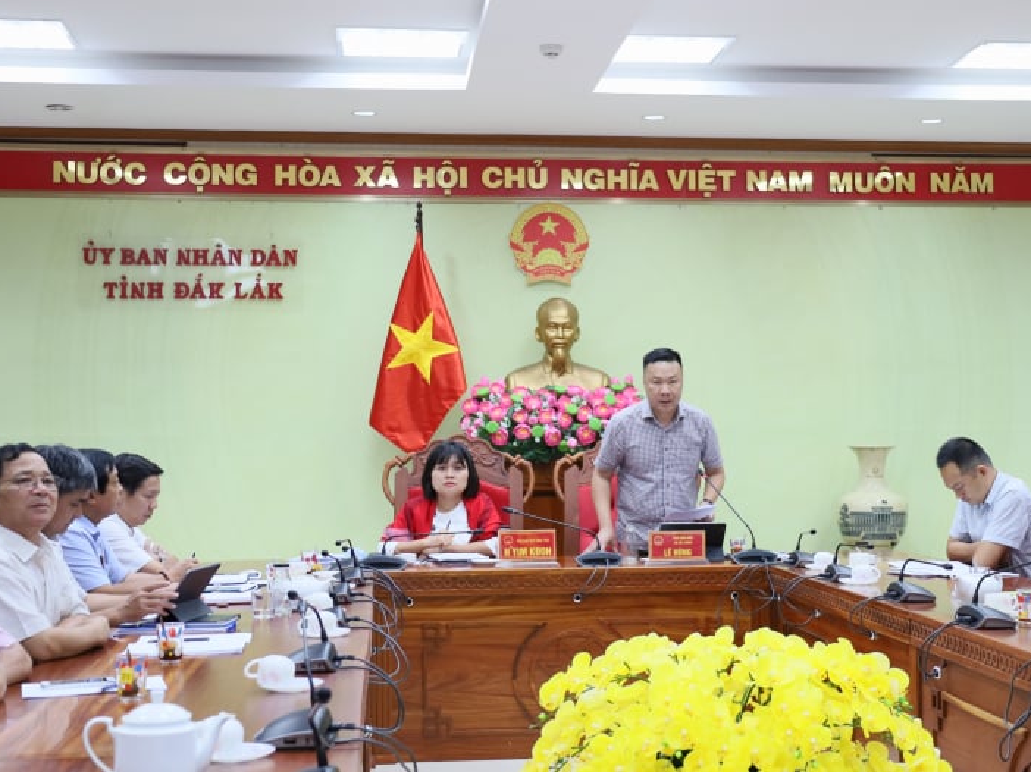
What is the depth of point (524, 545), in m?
4.773
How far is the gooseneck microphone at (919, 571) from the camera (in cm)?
372.8
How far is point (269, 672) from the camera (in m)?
2.459
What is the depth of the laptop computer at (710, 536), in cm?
488.3
